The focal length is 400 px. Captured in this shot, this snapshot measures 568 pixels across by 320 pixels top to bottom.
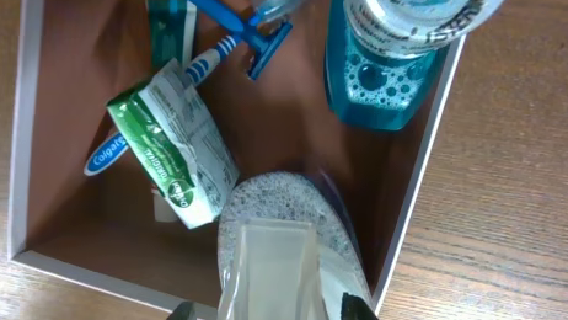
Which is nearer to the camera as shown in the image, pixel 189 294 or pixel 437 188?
pixel 189 294

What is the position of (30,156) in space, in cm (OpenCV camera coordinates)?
(-13.3, -0.2, 19.9)

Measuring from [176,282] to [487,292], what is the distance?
8.05 inches

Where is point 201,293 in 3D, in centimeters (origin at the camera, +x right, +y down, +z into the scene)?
(-4.7, 7.5, 21.7)

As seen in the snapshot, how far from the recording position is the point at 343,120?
14.0cm

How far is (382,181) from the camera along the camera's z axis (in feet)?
0.868

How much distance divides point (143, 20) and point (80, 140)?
0.090m

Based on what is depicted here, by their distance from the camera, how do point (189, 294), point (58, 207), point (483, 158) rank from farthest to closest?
point (483, 158) > point (58, 207) > point (189, 294)

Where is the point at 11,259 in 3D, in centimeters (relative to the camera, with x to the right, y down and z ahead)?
(-14.6, 5.3, 19.9)

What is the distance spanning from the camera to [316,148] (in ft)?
0.875

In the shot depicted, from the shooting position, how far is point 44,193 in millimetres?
217

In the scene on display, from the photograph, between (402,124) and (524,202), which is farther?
(524,202)

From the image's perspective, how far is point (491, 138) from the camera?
0.258 m

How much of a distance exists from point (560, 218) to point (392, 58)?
8.20 inches

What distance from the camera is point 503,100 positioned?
0.254 meters

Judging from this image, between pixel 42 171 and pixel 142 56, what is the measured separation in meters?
0.102

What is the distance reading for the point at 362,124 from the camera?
13.9 cm

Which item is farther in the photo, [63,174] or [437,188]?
[437,188]

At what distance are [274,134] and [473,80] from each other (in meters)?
0.126

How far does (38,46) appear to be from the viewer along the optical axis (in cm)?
18.9

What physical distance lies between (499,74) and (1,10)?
33.7cm

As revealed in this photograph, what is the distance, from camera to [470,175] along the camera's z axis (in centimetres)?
26.2

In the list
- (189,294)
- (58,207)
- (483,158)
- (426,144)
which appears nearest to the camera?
(426,144)
